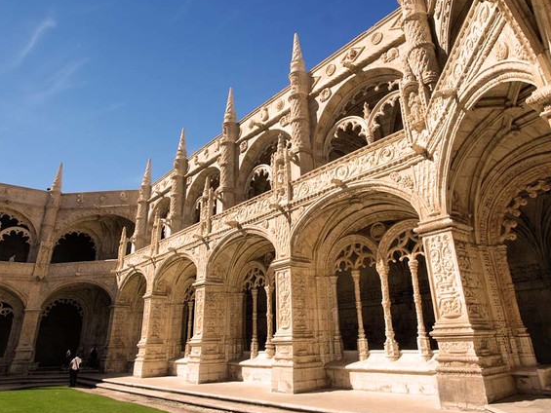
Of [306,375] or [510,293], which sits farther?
[306,375]

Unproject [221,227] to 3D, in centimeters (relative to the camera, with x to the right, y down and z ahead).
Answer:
(-202, 80, 1468)

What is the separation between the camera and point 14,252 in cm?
2670

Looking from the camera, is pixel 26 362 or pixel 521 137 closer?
pixel 521 137

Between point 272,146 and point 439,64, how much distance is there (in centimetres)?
857

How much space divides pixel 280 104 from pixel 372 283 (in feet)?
28.0

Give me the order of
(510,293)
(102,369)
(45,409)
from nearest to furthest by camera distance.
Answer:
(510,293) < (45,409) < (102,369)

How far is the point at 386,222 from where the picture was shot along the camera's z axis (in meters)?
11.6

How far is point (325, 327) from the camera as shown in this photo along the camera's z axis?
1132 centimetres

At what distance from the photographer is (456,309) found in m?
7.11

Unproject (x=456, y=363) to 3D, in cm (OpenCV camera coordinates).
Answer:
(338, 291, 685)

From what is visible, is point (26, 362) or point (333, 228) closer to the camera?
point (333, 228)

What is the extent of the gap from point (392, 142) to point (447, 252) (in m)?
3.13

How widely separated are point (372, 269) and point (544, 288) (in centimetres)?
616

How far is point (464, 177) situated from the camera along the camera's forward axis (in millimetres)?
7935

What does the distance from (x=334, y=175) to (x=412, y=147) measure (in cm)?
270

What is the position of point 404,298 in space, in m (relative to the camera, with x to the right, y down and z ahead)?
(5.11, 3.62, 14.64)

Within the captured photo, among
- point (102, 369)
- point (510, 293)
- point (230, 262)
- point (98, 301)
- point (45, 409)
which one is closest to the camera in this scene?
point (510, 293)

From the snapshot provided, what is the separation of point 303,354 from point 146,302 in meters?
10.2

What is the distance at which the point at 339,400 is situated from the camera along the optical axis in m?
8.52

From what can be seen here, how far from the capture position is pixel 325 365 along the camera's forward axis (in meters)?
11.0

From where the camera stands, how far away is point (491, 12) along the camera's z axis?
5.52 m

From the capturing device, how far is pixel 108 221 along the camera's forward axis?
88.2 feet
